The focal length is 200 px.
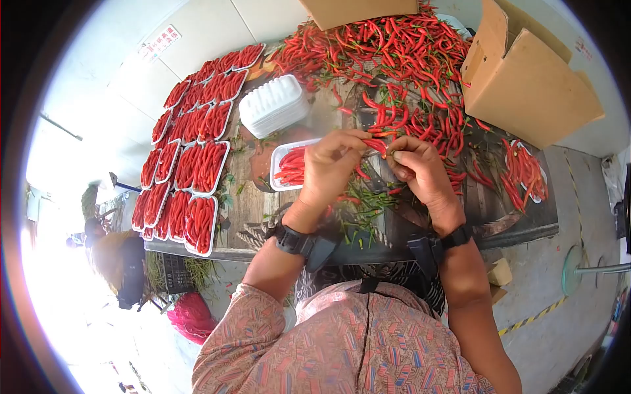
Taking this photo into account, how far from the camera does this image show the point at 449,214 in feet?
0.84

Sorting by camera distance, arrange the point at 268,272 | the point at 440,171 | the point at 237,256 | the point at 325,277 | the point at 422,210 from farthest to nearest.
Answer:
the point at 325,277
the point at 237,256
the point at 422,210
the point at 268,272
the point at 440,171

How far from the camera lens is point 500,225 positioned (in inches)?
11.37

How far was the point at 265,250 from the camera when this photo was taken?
29.8 centimetres

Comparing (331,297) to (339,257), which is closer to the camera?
(339,257)

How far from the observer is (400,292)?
0.38 metres

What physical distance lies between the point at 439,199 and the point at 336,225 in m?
0.17

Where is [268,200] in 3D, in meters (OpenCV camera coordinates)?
(-0.126, -0.016, 0.376)

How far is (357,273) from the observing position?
20.26 inches

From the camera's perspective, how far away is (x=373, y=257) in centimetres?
32.5

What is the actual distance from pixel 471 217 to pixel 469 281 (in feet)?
0.41

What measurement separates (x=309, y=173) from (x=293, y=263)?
5.55 inches

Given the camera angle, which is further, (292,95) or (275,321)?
(292,95)

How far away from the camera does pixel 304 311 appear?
0.40 metres

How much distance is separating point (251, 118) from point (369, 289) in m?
0.40

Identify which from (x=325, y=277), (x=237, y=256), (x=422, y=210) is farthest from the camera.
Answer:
(x=325, y=277)

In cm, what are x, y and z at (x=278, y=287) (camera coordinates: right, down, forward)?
(-9.0, 12.8, 30.2)

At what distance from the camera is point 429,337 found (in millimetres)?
197

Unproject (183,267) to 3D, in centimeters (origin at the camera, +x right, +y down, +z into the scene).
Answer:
(-104.4, 40.9, 107.5)

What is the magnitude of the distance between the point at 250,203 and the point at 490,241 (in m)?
0.48

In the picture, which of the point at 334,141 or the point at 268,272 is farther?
the point at 268,272

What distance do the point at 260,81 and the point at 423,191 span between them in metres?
0.49

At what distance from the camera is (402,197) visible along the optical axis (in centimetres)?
33.1
